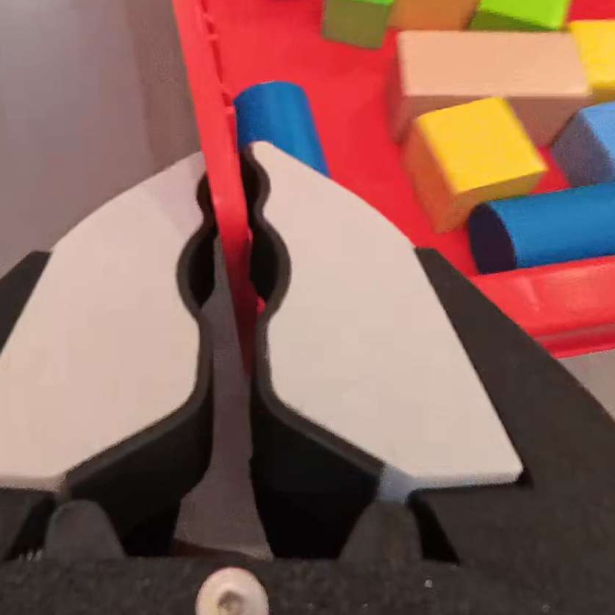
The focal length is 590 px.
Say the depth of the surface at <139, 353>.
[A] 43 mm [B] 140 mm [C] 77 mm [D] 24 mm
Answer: [C]
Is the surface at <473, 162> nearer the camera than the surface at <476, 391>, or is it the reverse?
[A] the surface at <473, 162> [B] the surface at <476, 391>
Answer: [B]
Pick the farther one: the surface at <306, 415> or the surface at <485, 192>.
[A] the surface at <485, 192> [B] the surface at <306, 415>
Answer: [A]
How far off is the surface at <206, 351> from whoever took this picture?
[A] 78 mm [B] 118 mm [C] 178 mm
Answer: [A]
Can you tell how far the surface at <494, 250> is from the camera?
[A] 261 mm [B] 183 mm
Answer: [B]
